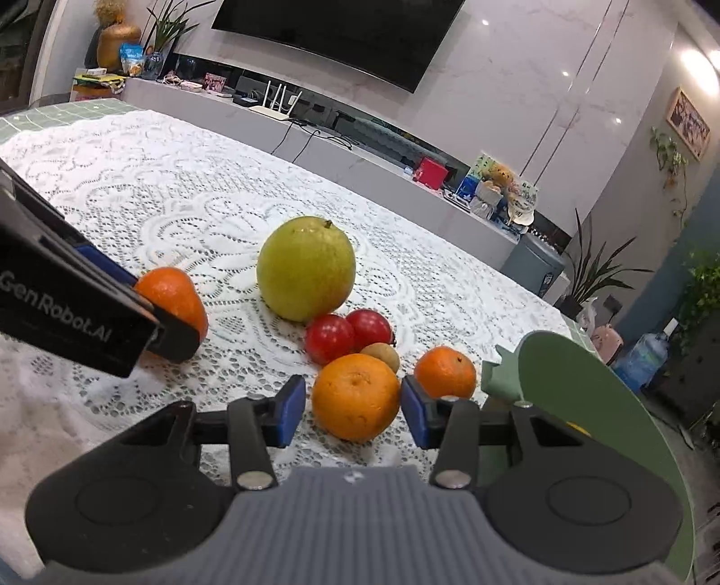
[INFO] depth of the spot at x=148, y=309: 3.8 in.
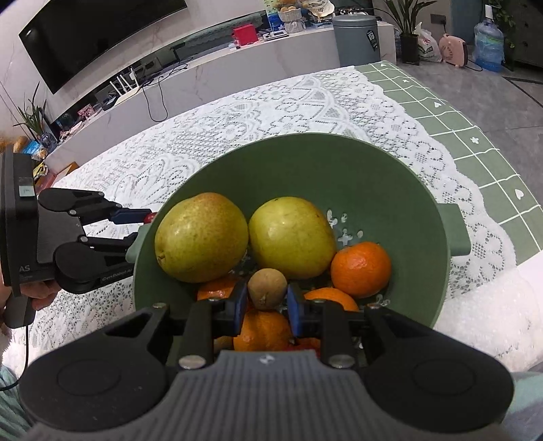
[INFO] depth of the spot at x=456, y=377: 1.6 in.
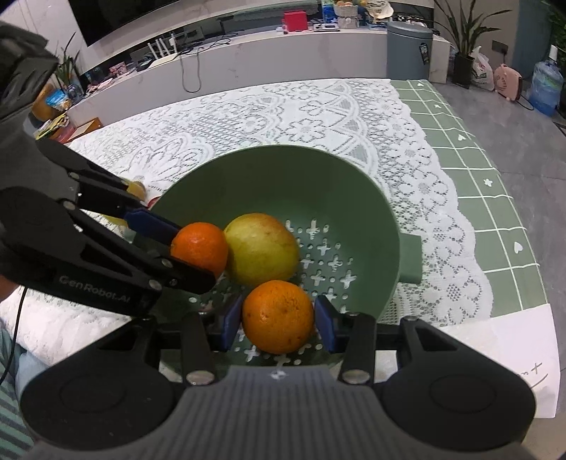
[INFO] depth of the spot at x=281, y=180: 9.5 in.
